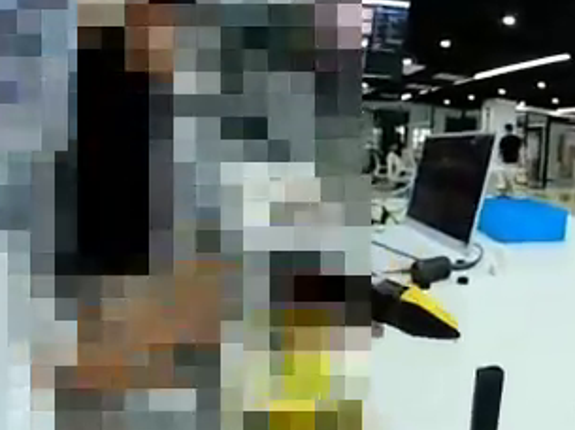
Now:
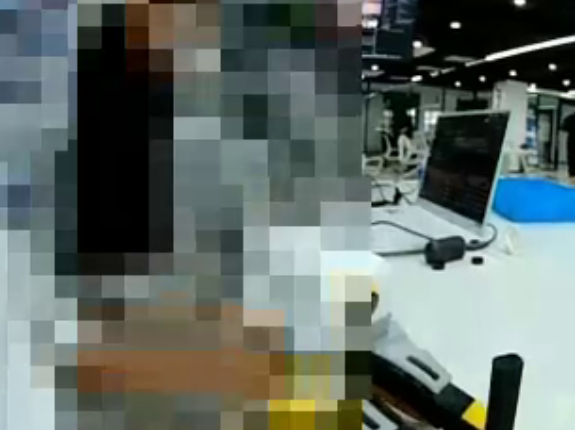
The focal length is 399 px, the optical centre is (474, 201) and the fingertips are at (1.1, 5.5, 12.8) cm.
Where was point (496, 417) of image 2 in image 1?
[480, 424]
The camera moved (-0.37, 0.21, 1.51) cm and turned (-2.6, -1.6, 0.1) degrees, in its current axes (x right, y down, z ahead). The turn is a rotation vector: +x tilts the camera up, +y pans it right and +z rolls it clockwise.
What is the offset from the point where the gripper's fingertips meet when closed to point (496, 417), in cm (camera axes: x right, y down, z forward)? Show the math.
Same point in image 1: (480, 424)
Lens distortion: too large to triangulate
Depth by eye: about 18.6 cm
Right of the camera: about 1.2 cm
Down from the camera: about 11.3 cm
Offset = (right, down, depth) - fingertips = (1.2, 11.3, 18.6) - (1.1, 5.5, 12.8) = (0.1, 5.8, 5.8) cm
Between the fingers? no
